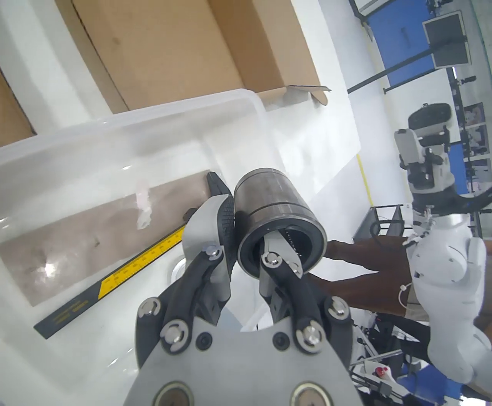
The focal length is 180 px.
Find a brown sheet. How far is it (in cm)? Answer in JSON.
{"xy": [54, 257], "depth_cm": 15.2}
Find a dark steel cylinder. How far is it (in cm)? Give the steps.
Position in the image: (269, 203)
Endpoints: (235, 225), (316, 218)
Apparent size = sqrt((316 - 235)^2 + (225 - 218)^2) = 81 px
Real size: about 5.0 cm
Depth = focal length * real size / apparent size = 180 * 5.0 / 81 = 11.1 cm
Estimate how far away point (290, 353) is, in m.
0.06
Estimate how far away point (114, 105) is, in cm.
18.4
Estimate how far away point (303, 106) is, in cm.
39.5
